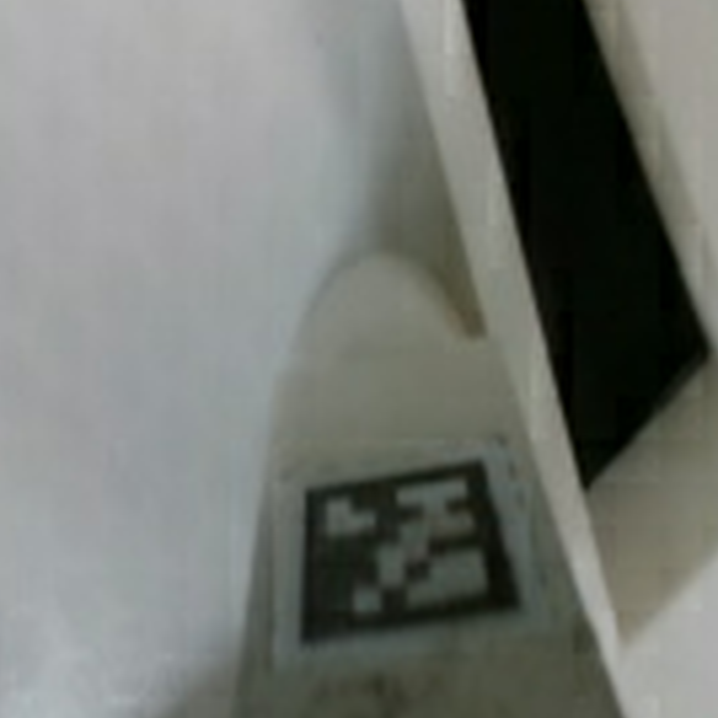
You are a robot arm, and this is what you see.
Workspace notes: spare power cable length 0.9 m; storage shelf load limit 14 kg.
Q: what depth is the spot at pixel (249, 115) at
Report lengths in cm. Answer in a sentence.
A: The spot at pixel (249, 115) sits about 12.9cm away.
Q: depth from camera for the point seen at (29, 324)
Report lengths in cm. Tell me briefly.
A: Roughly 13.9cm.
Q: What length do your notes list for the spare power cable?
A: The spare power cable is listed as 0.9 m long.
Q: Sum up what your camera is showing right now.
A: A blurry close-up shows a pale finger with a black-and-white square marker beside a light-coloured object with a dark area, against a plain whitish surface.
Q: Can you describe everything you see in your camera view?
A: A pale, rounded finger-like part comes up from the bottom, carrying a square black-and-white marker. To its right is a light-coloured object with a pale edge and a dark, angular area. The rest of the view is a blurry, plain whitish-grey surface.
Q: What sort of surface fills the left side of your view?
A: A plain, pale whitish-grey surface
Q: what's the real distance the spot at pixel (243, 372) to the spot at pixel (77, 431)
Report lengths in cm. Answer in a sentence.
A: It comes to 2.9cm.
